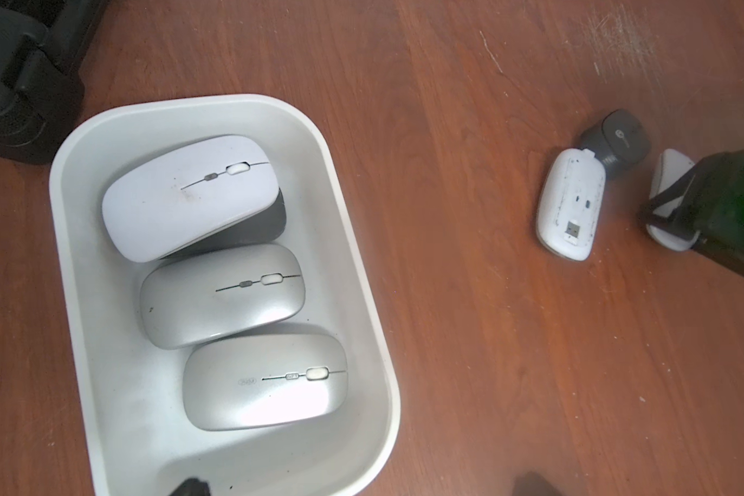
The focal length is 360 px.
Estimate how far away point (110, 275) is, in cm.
23.7
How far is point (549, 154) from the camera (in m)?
0.384
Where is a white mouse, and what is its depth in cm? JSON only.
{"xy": [208, 183], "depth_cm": 23.8}
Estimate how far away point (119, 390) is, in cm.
21.4
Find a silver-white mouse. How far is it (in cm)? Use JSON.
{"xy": [266, 380], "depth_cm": 24.2}
